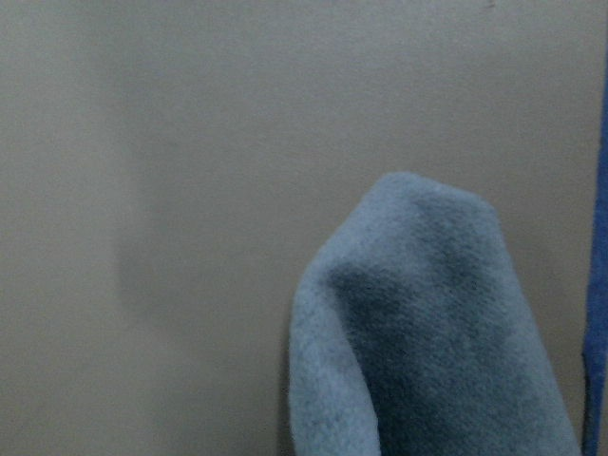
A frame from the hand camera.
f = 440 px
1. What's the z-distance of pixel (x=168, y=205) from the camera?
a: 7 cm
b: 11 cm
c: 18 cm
c: 18 cm
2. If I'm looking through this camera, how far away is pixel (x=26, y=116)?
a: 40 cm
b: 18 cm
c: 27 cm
b: 18 cm
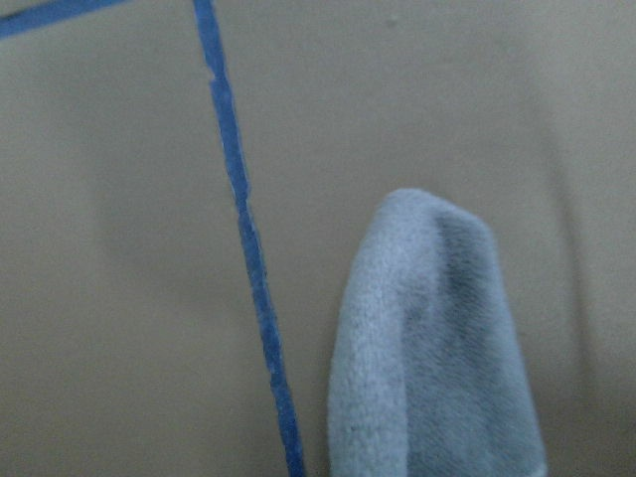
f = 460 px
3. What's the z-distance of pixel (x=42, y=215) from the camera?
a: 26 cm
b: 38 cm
a: 26 cm
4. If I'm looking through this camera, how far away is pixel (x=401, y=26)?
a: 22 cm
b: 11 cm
a: 22 cm
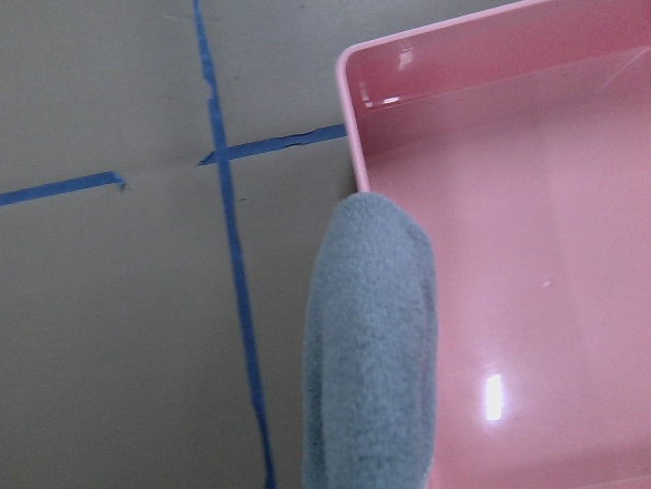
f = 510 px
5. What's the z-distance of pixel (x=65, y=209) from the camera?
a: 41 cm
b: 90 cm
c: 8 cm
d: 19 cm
a: 41 cm
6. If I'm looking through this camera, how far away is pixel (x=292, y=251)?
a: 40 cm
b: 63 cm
a: 40 cm
